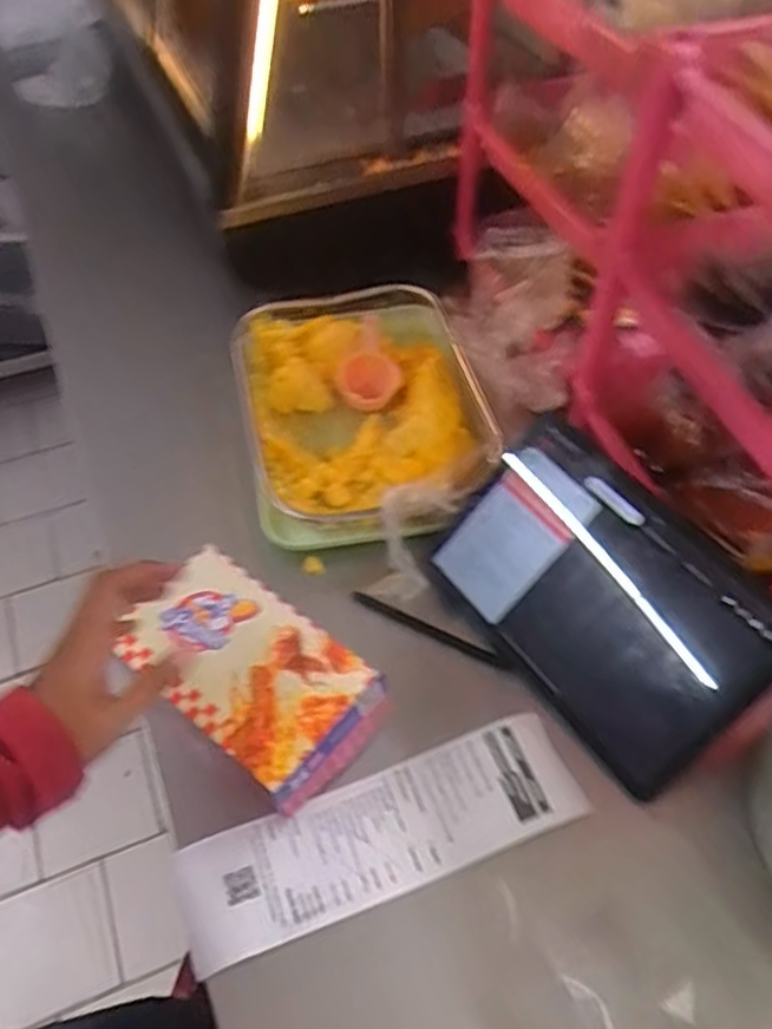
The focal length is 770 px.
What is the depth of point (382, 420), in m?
0.712
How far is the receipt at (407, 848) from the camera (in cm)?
51.9
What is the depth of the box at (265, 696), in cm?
56.3
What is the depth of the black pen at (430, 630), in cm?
62.6
